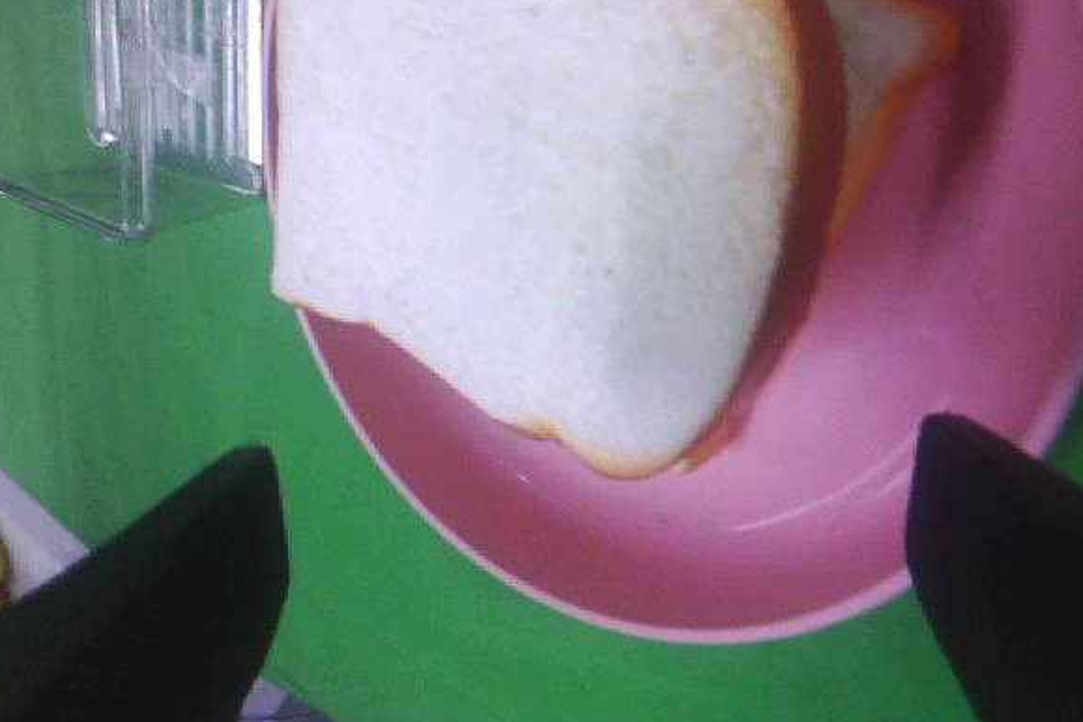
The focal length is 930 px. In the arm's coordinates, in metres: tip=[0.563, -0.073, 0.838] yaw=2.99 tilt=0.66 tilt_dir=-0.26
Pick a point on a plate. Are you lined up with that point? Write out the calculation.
Plate: at (966, 290)
Going straight down, the gripper lands at: (882, 342)
Gap right in the picture ≈ 0.015 m
Gap up in the picture ≈ 0.015 m
Picture right, in the arm's axes = (cos(yaw), sin(yaw)) = (cos(2.99), sin(2.99)) = (-0.989, 0.151)
Picture up, in the arm's axes = (-sin(yaw), cos(yaw)) = (-0.151, -0.989)
Move = gap right × picture right + gap up × picture up = 0.015 × (-0.989, 0.151) + 0.015 × (-0.151, -0.989) = (-0.017, -0.013) m
Goal = tip + move = (0.563, -0.073) + (-0.017, -0.013) = (0.546, -0.086) m
Distance to move = √((-0.017)² + (-0.013)²) = 0.021 m
Lined up (within 0.02 m)? 0.021 ≥ 0.02, so no
